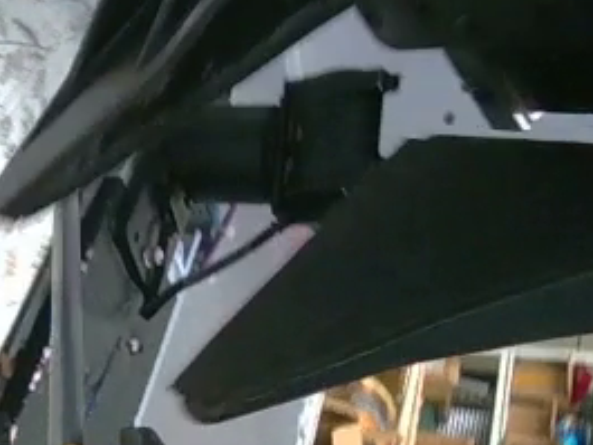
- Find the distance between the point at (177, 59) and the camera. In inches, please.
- 5.4 in
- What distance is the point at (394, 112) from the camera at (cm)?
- 55.5 cm
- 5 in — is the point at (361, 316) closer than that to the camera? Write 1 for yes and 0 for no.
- 0
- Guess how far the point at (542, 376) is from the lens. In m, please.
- 4.798 m
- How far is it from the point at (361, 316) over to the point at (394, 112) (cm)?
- 39.3 cm
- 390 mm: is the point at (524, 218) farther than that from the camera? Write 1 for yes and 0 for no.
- 0
